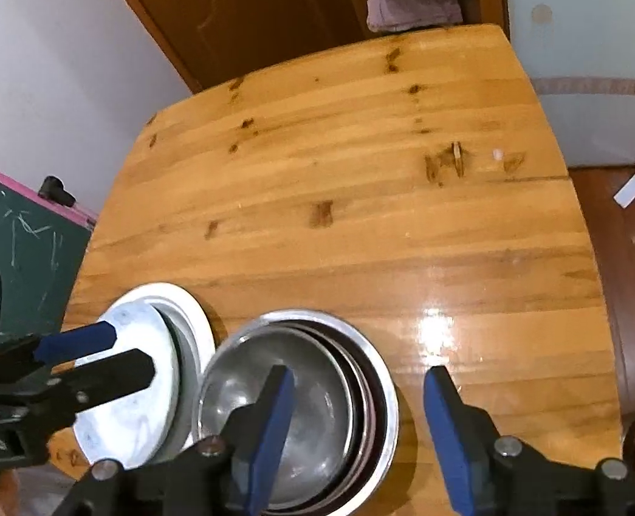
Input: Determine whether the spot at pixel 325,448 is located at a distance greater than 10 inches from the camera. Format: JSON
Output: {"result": false}
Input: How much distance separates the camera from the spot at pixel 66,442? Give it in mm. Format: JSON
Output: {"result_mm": 356}
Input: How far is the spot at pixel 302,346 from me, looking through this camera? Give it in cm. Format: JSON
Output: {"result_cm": 21.2}
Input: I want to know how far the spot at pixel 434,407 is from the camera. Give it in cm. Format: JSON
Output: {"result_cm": 10.0}
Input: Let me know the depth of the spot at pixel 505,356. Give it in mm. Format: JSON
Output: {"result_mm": 231}
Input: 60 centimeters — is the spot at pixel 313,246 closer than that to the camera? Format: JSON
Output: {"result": true}
